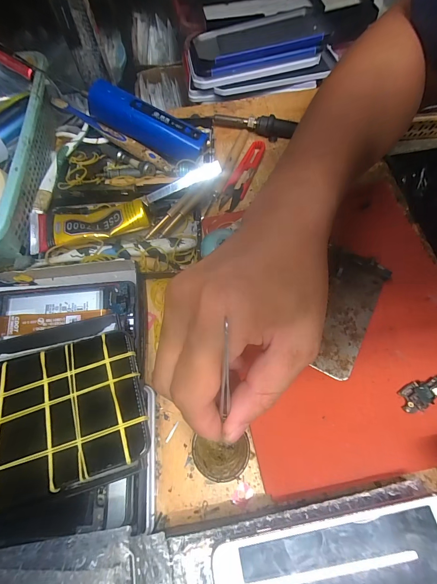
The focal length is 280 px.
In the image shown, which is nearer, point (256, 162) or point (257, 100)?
point (256, 162)

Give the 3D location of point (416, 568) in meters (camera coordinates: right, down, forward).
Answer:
(0.116, 0.162, 0.179)

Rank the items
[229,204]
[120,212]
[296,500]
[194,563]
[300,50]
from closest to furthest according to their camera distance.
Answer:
[194,563] → [296,500] → [120,212] → [229,204] → [300,50]

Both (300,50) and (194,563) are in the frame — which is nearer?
(194,563)

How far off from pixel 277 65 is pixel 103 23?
0.485 meters

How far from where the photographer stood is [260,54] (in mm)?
354

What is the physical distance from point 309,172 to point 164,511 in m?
0.260

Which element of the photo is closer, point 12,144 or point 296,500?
point 296,500

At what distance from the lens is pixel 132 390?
168 mm

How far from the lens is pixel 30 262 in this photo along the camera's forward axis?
0.866ft

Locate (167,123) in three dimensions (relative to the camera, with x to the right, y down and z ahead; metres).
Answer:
(-0.056, -0.184, 0.302)

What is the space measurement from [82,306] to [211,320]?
0.519ft

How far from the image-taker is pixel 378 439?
0.225 m

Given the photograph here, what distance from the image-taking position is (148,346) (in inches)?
10.22

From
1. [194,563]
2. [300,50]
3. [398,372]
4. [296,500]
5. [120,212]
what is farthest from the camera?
[300,50]

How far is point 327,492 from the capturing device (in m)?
0.215

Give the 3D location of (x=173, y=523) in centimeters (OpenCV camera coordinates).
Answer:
(-3.4, 16.7, 21.0)

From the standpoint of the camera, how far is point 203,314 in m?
0.122

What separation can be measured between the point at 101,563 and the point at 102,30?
86.0cm

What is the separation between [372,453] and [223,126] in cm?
37.7

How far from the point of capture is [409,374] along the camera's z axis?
0.242 m

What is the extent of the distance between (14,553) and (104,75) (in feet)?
1.315

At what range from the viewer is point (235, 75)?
37.6cm
